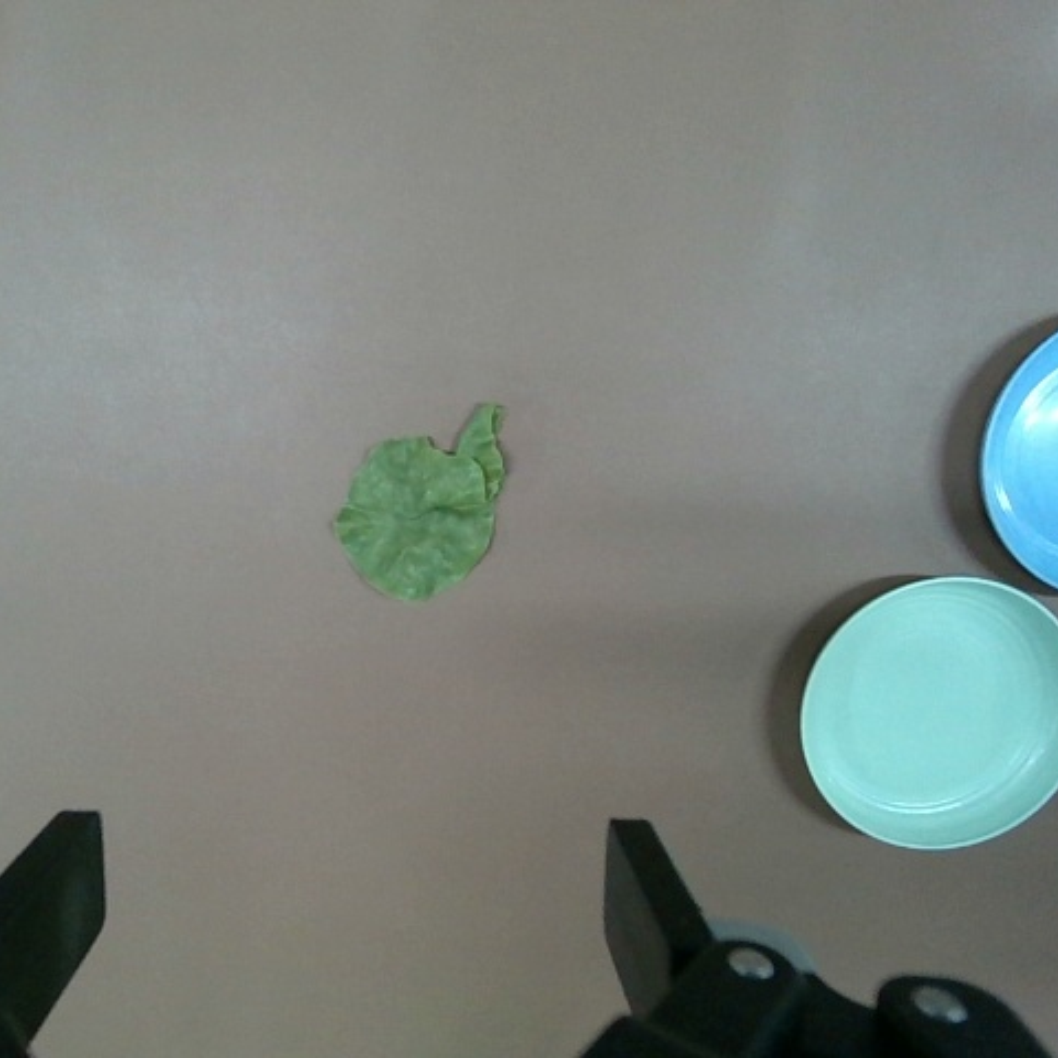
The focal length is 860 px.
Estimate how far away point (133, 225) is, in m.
0.577
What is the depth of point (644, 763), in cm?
62.7
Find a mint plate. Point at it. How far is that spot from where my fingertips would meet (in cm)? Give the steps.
Where the fingertips would meet: at (356, 861), depth: about 16.4 cm
Mint plate: at (948, 713), depth: about 60.8 cm
Forward = object depth - fingertip depth = 60.8 - 16.4 = 44.4 cm
Right of the fingertips: about 39.7 cm
Down from the fingertips: about 6.3 cm
Distance = sqrt(forward^2 + right^2 + down^2) = sqrt(44.4^2 + 39.7^2 + 6.3^2) = 59.9 cm
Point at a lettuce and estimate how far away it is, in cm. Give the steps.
Pixel: (419, 512)
Edge pixels: (339, 544), (501, 485)
Span in pixels = sqrt((501 - 339)^2 + (544 - 485)^2) = 172 px
True span: about 12.1 cm
Distance = focal length * true span / span in pixels = 860 * 12.1 / 172 = 60.5 cm
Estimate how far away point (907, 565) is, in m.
0.602
